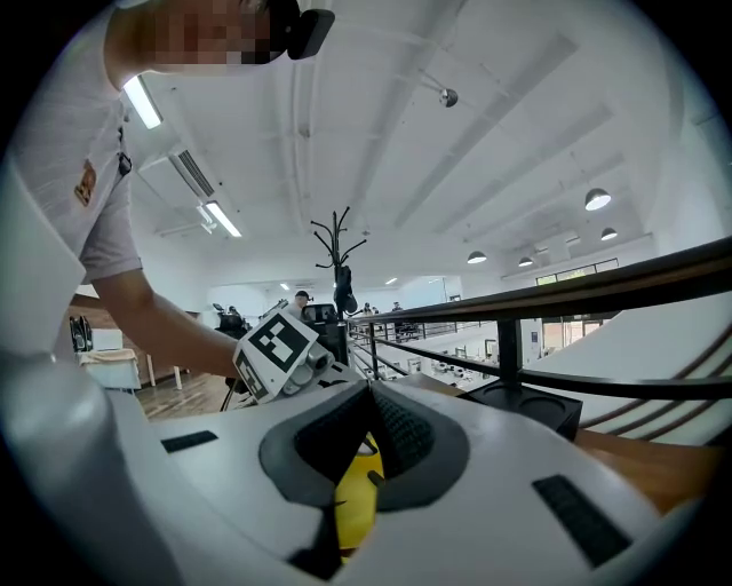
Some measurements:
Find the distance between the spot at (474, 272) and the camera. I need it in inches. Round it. Approx. 250 in.
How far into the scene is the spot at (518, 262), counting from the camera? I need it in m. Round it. Approx. 6.01 m.
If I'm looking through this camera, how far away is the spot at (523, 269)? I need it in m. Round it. Approx. 5.94 m.
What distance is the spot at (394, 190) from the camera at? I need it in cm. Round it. Approx. 389 cm.
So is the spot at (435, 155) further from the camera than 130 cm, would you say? Yes.
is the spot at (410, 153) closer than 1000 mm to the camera No.
